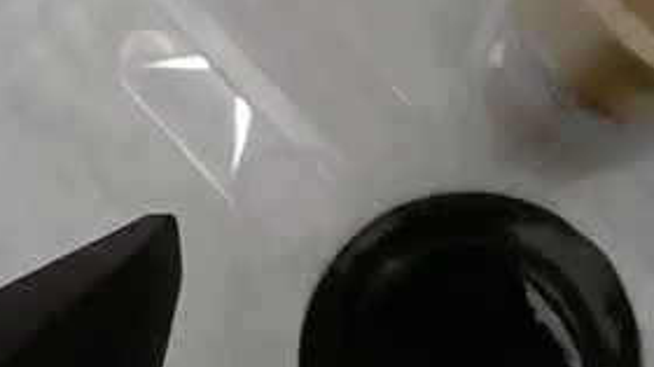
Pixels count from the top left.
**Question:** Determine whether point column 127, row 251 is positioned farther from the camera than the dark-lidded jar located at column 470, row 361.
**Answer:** No

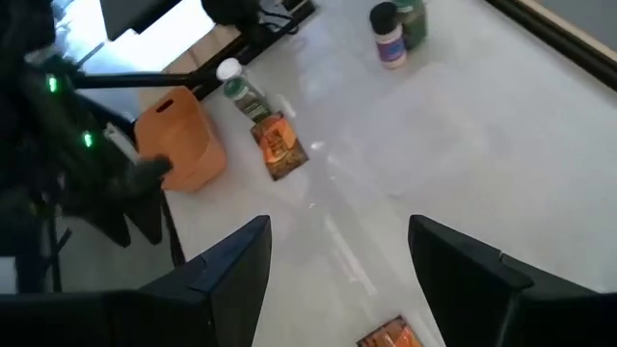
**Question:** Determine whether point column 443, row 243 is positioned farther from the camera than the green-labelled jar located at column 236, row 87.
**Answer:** No

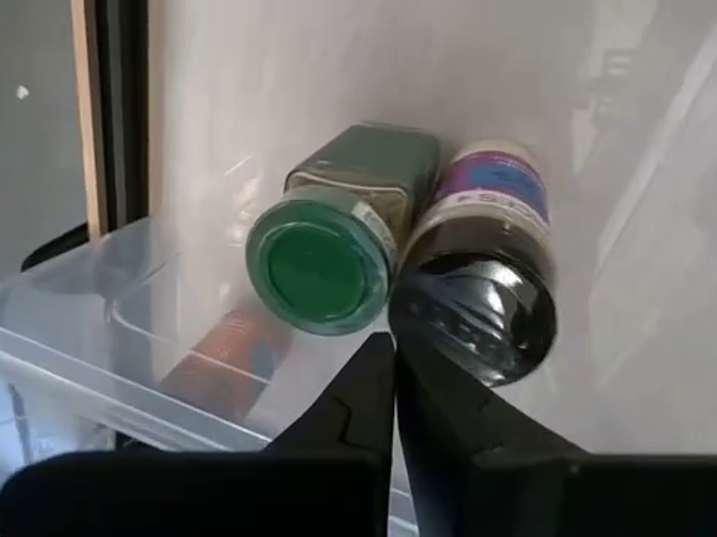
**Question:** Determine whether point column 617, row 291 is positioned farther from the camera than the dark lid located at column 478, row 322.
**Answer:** Yes

